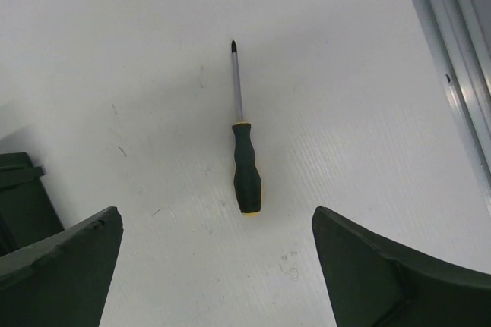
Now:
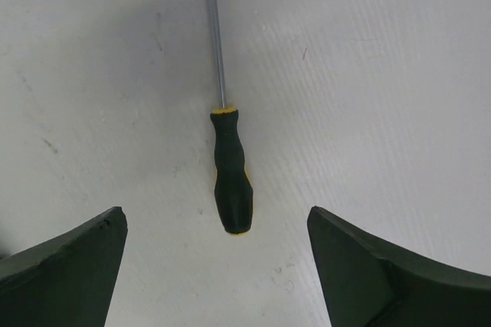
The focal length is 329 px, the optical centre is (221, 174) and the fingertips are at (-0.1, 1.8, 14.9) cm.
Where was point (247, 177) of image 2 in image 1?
[257, 170]
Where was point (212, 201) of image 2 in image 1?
[231, 191]
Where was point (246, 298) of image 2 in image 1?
[259, 285]
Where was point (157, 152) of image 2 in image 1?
[194, 157]
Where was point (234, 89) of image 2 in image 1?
[248, 111]
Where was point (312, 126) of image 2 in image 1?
[304, 136]
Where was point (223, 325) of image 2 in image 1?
[239, 313]
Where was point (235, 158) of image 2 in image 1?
[248, 156]
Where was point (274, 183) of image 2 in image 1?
[277, 180]
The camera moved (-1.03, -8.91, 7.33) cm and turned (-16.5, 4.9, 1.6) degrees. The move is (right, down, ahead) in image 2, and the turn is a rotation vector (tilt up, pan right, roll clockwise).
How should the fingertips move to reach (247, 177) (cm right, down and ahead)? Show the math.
In image 1: (257, 170)
Lens distortion: small
With the camera's turn undone = (257, 170) rotated by (16.5, -4.9, -1.6) degrees = (228, 72)
Disparity in y = 72 - 177 = -105 px
Pixels from centre = 72 - 174 = -102 px
Depth = (focal length × move down - pixels from centre × move ahead) / disparity = (329 × (-8.91) - (-102) × 7.33) / (-105) = (-2931.39 - (-747.66)) / (-105) = -2183.73 / (-105) = 20.8 cm
Right of the camera = (x - centre x) × depth / focal length = (247 - 221) × 20.8 / 329 = 1.6 cm
Down from the camera = (y - centre y) × depth / focal length = (177 - 174) × 20.8 / 329 = 0.2 cm
Offset = (right, down, depth) - fingertips = (1.6, 0.2, 20.8) - (-0.1, 1.8, 14.9) = (1.7, -1.6, 5.9) cm
Between the fingers? no
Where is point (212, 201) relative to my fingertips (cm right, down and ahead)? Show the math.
In image 1: (231, 191)
Lens distortion: small
With the camera's turn undone = (231, 191) rotated by (16.5, -4.9, -1.6) degrees = (202, 95)
Disparity in y = 95 - 201 = -106 px
Pixels from centre = 95 - 174 = -79 px
Depth = (focal length × move down - pixels from centre × move ahead) / disparity = (329 × (-8.91) - (-79) × 7.33) / (-106) = (-2931.39 - (-579.07)) / (-106) = -2352.32 / (-106) = 22.2 cm
Right of the camera = (x - centre x) × depth / focal length = (212 - 221) × 22.2 / 329 = -0.6 cm
Down from the camera = (y - centre y) × depth / focal length = (201 - 174) × 22.2 / 329 = 1.8 cm
Offset = (right, down, depth) - fingertips = (-0.6, 1.8, 22.2) - (-0.1, 1.8, 14.9) = (-0.5, 0.0, 7.3) cm
Between the fingers? no
